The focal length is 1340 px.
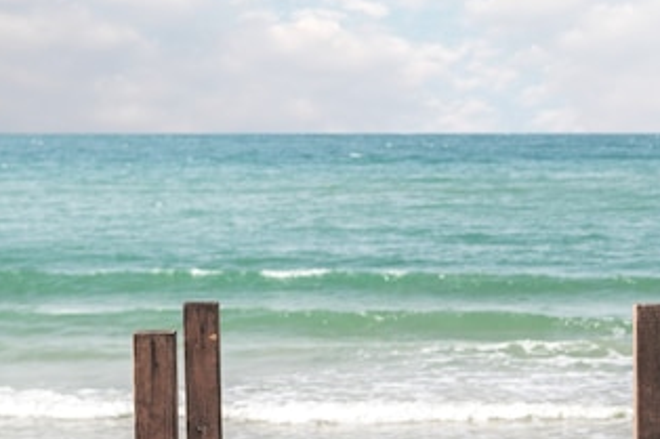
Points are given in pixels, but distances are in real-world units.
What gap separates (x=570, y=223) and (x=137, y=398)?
93.1ft

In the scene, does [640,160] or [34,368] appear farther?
[640,160]

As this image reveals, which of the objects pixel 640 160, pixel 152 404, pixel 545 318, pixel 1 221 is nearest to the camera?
pixel 152 404

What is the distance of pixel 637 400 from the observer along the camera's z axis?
745 cm

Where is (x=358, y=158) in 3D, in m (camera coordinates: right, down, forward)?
(1.53, -3.25, 72.23)

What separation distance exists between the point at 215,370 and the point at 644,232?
84.6ft

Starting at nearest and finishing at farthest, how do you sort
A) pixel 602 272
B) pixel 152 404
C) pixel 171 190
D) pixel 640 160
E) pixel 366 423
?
pixel 152 404 < pixel 366 423 < pixel 602 272 < pixel 171 190 < pixel 640 160

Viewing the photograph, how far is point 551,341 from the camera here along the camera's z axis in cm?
1716

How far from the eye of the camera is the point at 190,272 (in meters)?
25.8

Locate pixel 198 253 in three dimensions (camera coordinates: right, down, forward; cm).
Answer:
(-284, 74, 2937)

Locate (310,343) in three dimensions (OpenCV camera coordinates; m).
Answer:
(-0.26, 1.63, 17.64)

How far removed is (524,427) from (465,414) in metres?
0.67

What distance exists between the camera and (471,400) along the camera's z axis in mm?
13302

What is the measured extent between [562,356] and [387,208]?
2300 centimetres

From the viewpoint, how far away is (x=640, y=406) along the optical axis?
7.42m

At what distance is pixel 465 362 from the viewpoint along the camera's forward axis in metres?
15.6

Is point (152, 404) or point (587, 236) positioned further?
point (587, 236)

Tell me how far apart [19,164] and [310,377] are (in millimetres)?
58089

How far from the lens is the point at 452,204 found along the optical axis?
39697 mm

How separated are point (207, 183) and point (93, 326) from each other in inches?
1284

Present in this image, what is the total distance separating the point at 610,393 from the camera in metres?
13.5

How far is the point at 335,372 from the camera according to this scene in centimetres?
1517

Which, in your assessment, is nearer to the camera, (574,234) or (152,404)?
(152,404)
